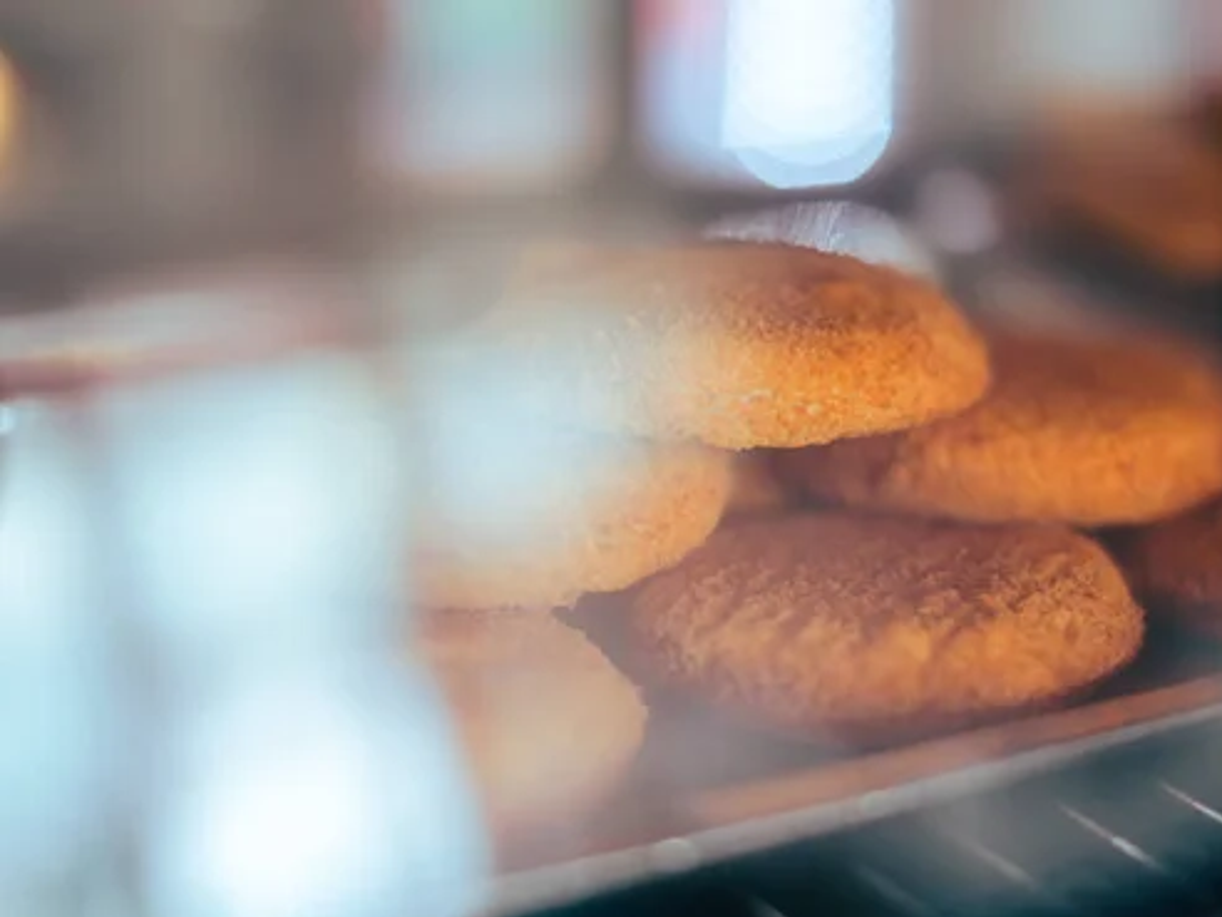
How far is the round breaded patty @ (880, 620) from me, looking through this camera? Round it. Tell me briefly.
Seen from the camera, the round breaded patty @ (880, 620) lies at a depth of 40 cm.
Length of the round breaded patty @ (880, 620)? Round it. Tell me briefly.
The object referred to as the round breaded patty @ (880, 620) is roughly 9 cm long.
